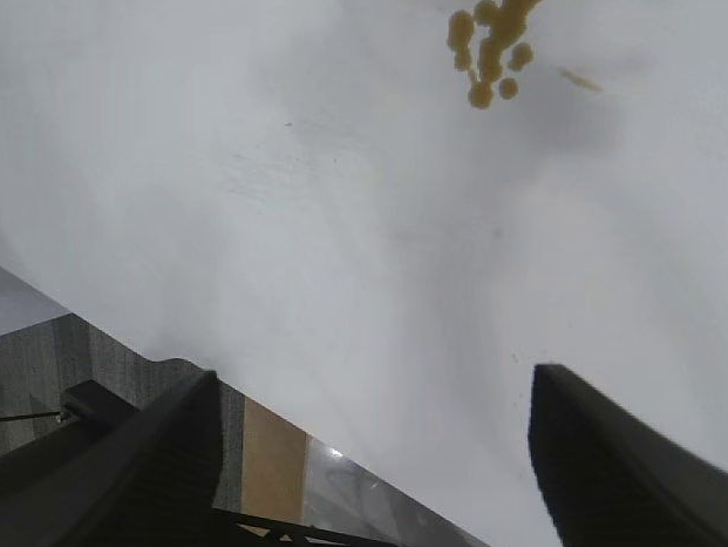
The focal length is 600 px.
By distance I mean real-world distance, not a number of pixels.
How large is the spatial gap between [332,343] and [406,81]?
16.4cm

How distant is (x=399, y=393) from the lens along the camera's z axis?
359 millimetres

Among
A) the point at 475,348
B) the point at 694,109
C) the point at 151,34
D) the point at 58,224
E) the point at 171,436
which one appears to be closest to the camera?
the point at 171,436

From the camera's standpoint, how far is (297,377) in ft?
1.317

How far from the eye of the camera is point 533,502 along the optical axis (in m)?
0.326

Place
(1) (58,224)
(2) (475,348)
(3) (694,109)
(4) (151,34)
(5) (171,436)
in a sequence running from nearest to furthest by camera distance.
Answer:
(5) (171,436)
(3) (694,109)
(2) (475,348)
(4) (151,34)
(1) (58,224)

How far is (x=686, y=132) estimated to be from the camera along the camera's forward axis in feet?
0.821

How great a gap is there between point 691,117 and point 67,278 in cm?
48.5

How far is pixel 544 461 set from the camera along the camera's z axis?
0.114m

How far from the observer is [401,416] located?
36.1 cm

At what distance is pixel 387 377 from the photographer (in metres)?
0.362

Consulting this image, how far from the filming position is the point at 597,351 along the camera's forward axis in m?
0.292

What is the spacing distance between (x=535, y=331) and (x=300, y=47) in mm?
204

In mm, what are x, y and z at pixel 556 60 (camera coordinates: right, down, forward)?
(86, -96, 270)

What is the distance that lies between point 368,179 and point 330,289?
0.075 metres

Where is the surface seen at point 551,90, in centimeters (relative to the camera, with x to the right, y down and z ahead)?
(8.6, -8.3, 27.4)

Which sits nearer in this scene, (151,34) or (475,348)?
(475,348)

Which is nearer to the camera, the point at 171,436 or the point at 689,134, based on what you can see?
the point at 171,436

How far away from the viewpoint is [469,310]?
12.72 inches

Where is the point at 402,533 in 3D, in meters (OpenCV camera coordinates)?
(0.026, 0.173, 0.407)

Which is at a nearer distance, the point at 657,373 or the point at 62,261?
the point at 657,373

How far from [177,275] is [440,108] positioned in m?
0.241
